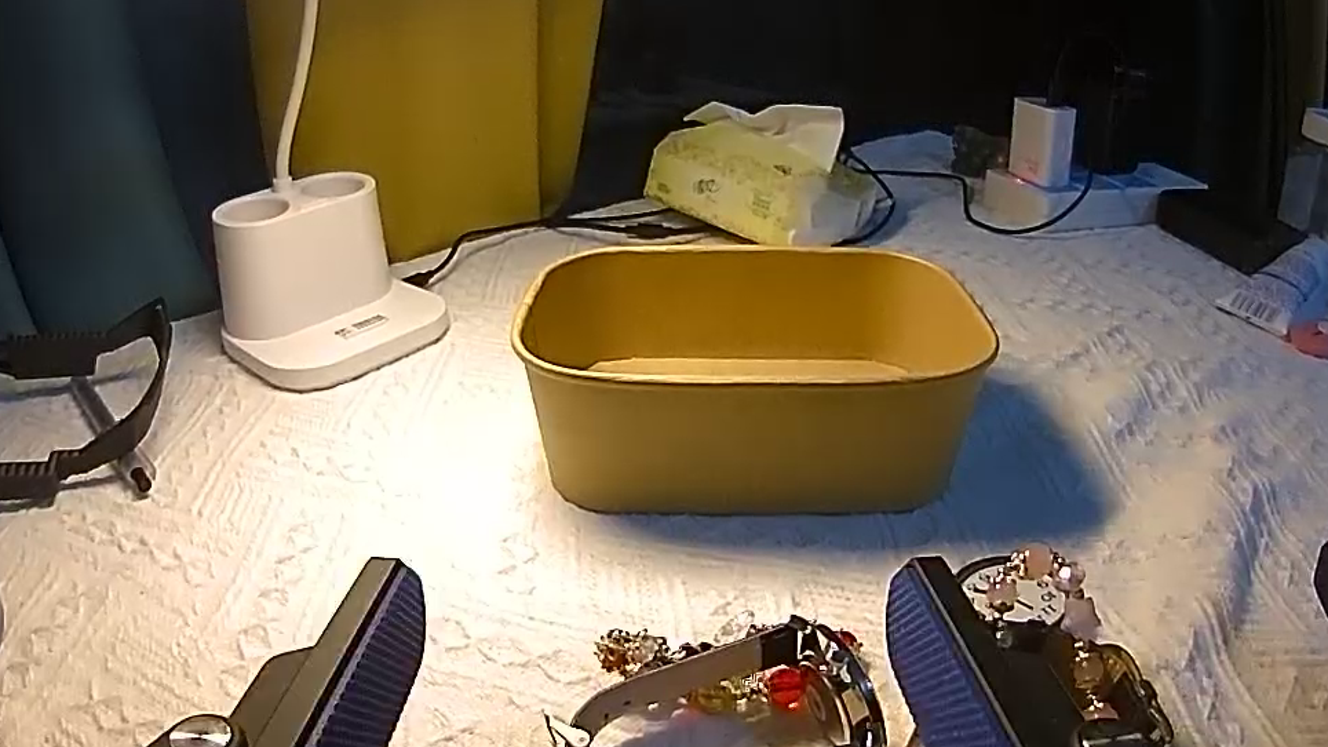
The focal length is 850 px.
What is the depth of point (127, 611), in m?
0.22
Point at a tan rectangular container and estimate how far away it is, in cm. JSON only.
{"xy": [761, 330], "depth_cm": 36.3}
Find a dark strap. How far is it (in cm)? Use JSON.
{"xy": [33, 354], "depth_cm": 33.5}
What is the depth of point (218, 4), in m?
0.39
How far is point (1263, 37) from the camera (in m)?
0.82
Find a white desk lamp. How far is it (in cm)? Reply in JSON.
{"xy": [317, 310], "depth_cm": 39.3}
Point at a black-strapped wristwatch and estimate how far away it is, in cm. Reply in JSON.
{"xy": [845, 703], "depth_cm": 18.1}
